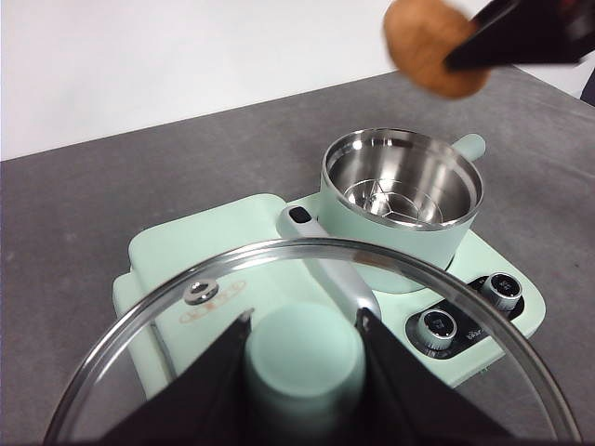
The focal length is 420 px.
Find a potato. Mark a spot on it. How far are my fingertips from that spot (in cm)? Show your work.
Where the fingertips would meet: at (308, 324), depth ≈ 12.3 cm
Potato: at (433, 46), depth ≈ 23.5 cm
Ahead = object depth - fingertip depth = 23.5 - 12.3 = 11.2 cm
Right of the fingertips ≈ 7.0 cm
Down from the fingertips ≈ -12.7 cm
Distance = √(ahead² + right² + down²) = √(11.2² + 7.0² + (-12.7)²) = 18.3 cm
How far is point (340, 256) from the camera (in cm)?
17.5
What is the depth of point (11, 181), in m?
0.580
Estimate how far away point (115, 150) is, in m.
0.648
